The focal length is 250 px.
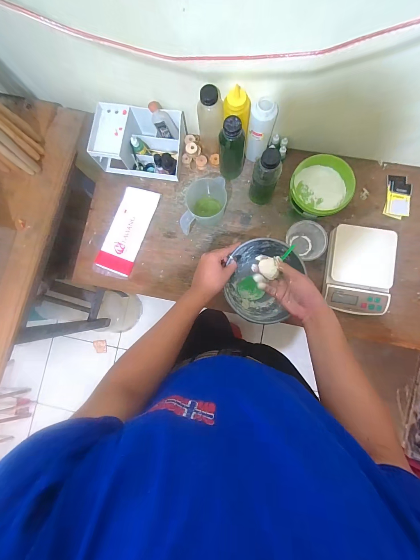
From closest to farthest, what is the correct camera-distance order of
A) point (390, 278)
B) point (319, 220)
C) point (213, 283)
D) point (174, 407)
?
1. point (174, 407)
2. point (213, 283)
3. point (390, 278)
4. point (319, 220)

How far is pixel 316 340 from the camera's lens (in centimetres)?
47.3

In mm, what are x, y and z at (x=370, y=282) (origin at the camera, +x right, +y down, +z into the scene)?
(412, 6, 641)

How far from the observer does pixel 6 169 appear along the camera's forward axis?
669mm

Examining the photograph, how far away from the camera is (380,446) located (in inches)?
14.23

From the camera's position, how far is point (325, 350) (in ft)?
1.501

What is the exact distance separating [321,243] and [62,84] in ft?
2.745

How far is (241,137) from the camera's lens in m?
0.575

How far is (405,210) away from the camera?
668mm

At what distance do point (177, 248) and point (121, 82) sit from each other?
0.426 metres

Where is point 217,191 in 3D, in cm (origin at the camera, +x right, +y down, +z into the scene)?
(1.9, -22.6, 63.7)

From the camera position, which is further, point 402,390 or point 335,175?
point 402,390

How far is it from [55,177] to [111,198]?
0.472 ft

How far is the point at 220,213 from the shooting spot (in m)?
0.686

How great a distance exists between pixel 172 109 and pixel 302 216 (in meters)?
0.460

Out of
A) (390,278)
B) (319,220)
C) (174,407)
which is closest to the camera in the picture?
(174,407)

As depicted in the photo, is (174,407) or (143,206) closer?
(174,407)

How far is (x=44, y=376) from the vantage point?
1436 mm

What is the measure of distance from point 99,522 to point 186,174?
0.741 metres

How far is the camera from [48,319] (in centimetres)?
125.7

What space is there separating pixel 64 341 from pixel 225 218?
135.9 cm

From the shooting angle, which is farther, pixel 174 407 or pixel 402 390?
pixel 402 390

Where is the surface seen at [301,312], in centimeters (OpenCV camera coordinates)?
(18.8, 6.7, 51.2)
